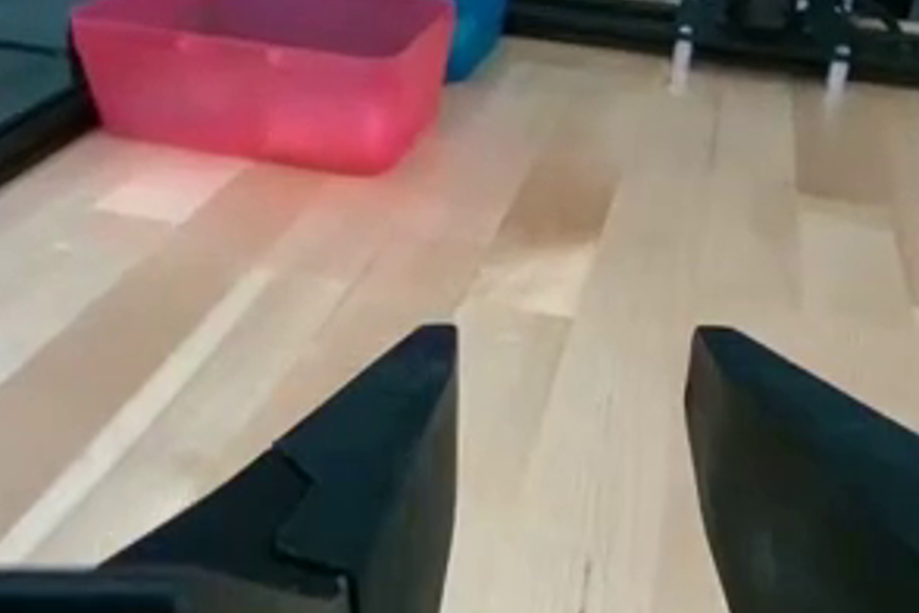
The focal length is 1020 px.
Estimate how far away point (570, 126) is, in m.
0.612
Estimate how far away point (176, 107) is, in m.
0.536
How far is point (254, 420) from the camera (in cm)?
35.2
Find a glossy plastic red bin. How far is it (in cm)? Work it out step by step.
Pixel: (267, 76)
Edges: (72, 47), (442, 88)
Size in the image = sqrt((442 - 72)^2 + (88 - 47)^2) = 372 px
Physical size: about 19.8 cm
Distance from the camera = focal length * physical size / size in the image = 1020 * 19.8 / 372 = 54.3 cm
